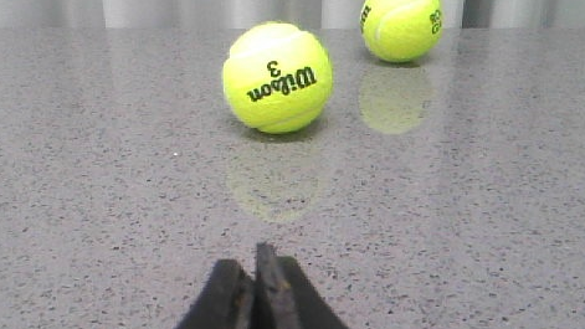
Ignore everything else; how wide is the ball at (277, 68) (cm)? 6.5 cm
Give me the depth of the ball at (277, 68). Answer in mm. 348 mm
